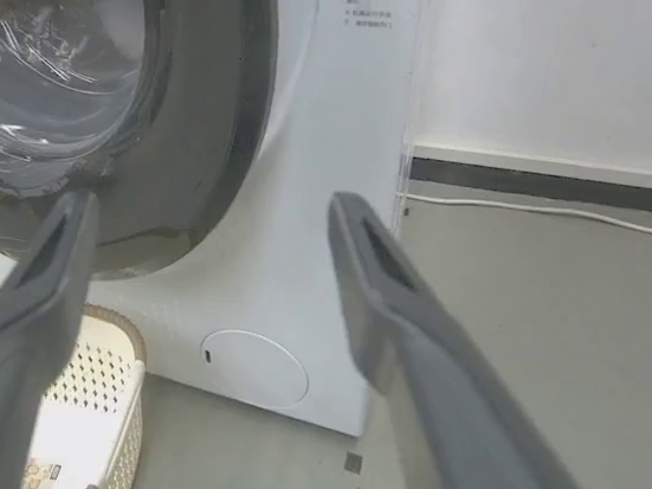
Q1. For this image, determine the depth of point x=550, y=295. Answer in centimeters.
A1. I'd estimate 85.1 cm.

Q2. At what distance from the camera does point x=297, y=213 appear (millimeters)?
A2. 467 mm.

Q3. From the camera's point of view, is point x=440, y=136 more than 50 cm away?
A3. yes

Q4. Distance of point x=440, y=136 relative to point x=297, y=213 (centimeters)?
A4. The distance is about 58.3 cm.

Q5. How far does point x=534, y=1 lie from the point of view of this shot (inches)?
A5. Estimated at 32.9 in.

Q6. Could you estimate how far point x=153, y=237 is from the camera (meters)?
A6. Somewhere near 0.440 m.

